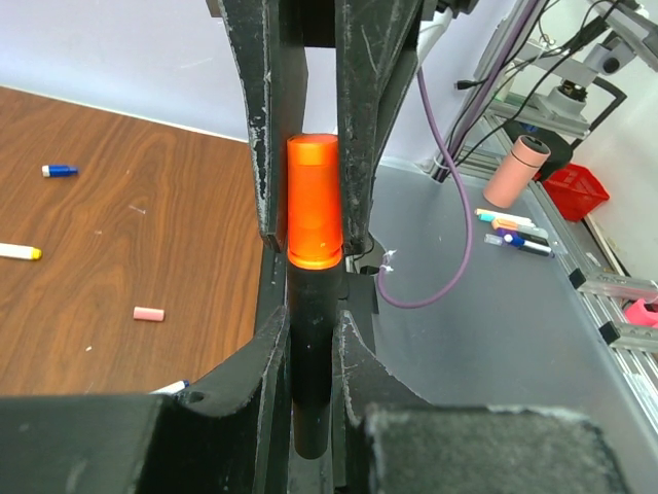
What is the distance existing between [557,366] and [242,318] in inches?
17.51

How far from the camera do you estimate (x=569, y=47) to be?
69.8cm

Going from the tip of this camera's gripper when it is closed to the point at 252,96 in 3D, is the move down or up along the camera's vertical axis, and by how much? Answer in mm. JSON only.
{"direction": "up", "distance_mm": 62}

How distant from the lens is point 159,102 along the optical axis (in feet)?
2.41

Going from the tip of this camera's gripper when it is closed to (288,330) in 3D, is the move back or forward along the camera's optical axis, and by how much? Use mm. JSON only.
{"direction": "back", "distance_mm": 28}

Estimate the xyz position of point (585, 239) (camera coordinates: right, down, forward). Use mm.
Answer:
(1561, -69, 2480)

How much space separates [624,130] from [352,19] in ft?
10.10

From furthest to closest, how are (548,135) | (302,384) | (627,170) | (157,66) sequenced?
(627,170) > (548,135) > (157,66) > (302,384)

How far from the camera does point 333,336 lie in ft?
0.39

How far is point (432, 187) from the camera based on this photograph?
797 millimetres

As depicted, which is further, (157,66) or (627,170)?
(627,170)

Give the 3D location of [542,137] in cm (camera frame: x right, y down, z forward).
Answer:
(81.5, -44.5, 156.7)

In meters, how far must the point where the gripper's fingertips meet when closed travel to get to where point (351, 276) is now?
0.42

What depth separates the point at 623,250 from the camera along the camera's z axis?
234.8 cm

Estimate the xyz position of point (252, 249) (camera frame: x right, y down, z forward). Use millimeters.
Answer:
(-115, -1, 557)

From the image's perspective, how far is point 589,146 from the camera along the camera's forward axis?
272.7cm

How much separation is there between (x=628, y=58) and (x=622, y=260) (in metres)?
2.10

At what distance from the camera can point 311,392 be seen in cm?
12.7

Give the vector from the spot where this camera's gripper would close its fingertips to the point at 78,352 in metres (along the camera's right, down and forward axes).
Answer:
(-0.247, 0.077, 0.246)

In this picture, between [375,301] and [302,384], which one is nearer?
[302,384]

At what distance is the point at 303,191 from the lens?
0.10 m

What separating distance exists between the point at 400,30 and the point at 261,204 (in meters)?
0.05

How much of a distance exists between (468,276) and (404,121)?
32.9 centimetres

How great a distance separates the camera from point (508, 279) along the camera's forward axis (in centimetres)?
66.6

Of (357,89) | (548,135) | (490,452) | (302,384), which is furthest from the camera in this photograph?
(548,135)

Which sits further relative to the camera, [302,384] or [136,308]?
[136,308]

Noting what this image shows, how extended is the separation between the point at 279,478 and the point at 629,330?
0.72m
